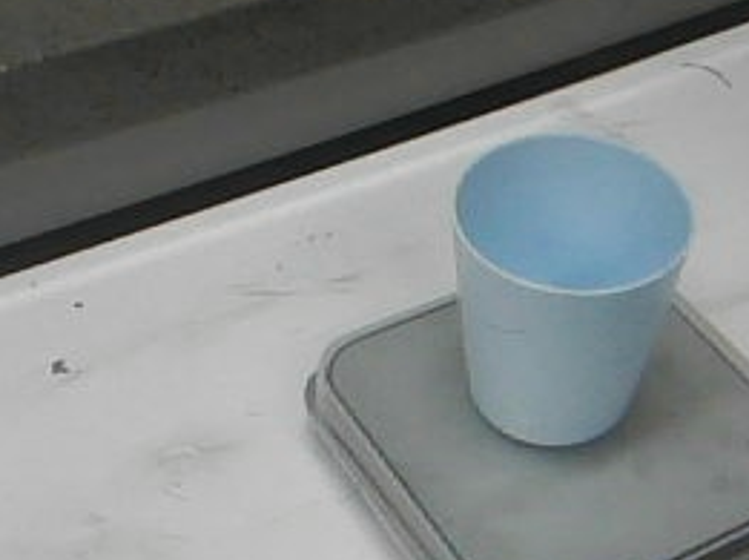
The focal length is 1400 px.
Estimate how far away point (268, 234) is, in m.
0.60
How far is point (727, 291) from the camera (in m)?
0.59
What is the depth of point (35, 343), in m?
0.56
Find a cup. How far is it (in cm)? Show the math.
Position in the image: (575, 225)
Edge pixels: (572, 136), (572, 443)
Apparent span = 443 − 136 = 307 px
Real span ≈ 10.0 cm
Distance = focal length × real span ÷ apparent span = 1400 × 10.0 ÷ 307 = 45.6 cm
